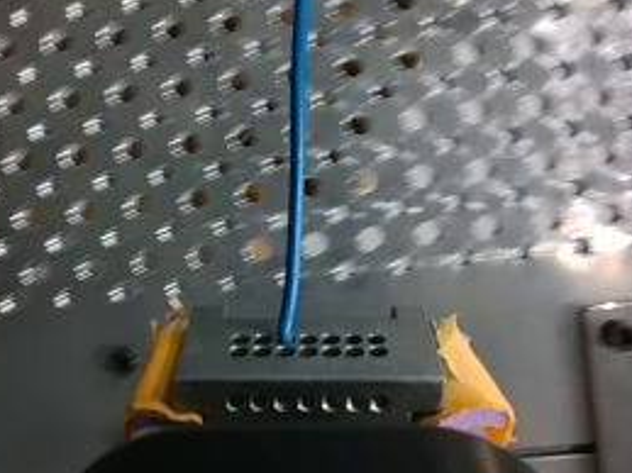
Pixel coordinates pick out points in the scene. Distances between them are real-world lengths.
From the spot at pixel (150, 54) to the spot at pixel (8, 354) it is 11.8 centimeters.
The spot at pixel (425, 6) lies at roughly 25.1 centimeters from the camera.
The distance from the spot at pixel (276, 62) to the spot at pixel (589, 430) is 16.6 centimeters.
